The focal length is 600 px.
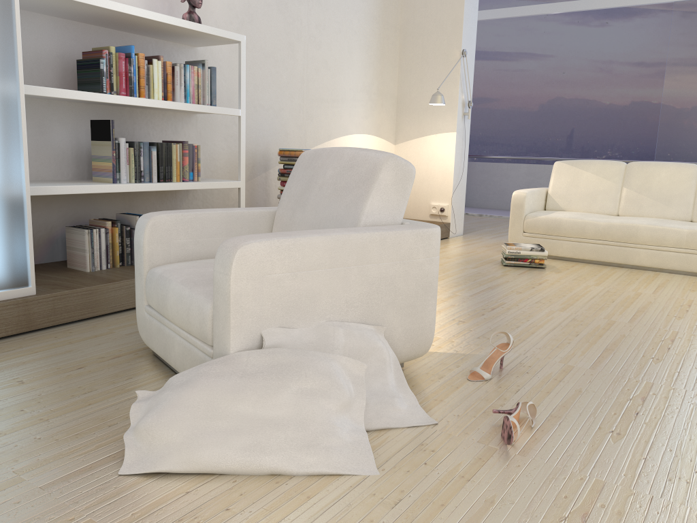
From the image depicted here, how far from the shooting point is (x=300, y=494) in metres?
1.49

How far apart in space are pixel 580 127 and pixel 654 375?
11.5 m

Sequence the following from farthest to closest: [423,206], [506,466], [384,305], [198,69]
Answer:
1. [423,206]
2. [198,69]
3. [384,305]
4. [506,466]

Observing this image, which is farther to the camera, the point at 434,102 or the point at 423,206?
the point at 423,206

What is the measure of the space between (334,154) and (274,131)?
8.52 ft

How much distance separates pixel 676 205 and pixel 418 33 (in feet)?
9.85

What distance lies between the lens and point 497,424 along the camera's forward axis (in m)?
1.92

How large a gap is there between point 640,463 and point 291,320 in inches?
43.0

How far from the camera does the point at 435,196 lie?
6355 millimetres

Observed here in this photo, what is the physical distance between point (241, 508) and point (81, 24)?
10.0 ft

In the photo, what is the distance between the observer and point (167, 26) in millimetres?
3468

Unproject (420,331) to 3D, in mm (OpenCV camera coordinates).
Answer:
(269, 264, 2262)

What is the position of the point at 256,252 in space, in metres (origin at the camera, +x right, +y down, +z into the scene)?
(-0.27, -0.03, 1.79)

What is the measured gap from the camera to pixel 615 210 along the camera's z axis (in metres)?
5.39

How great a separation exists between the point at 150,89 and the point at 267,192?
1628 millimetres

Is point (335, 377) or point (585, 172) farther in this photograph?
point (585, 172)

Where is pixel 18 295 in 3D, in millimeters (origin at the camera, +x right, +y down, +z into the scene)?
(-1443, 150, 2642)

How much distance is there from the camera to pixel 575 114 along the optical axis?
501 inches

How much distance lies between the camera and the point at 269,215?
268 centimetres

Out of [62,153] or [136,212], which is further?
[136,212]

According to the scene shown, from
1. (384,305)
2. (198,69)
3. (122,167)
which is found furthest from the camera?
(198,69)

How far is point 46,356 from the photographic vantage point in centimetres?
240

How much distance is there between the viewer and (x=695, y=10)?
7055 mm
